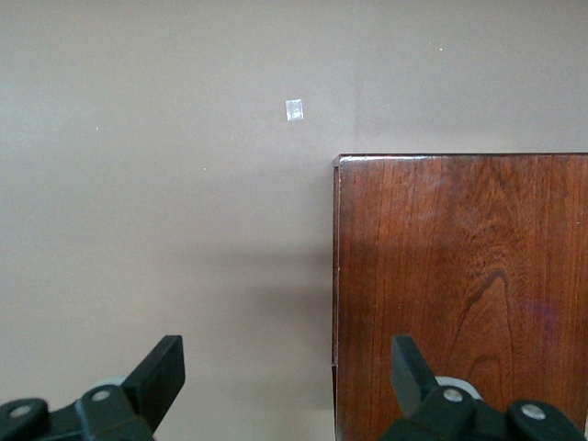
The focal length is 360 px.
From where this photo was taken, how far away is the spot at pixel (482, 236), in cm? Estimated at 34.2 cm.
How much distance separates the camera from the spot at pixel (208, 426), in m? It's roughly 0.623 m from the lens.
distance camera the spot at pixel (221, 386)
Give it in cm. 61.0 cm, roughly.
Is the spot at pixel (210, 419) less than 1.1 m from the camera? Yes
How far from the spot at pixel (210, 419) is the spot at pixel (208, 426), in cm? My estimate is 1.6 cm.
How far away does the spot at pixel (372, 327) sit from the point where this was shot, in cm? About 36.2 cm from the camera.
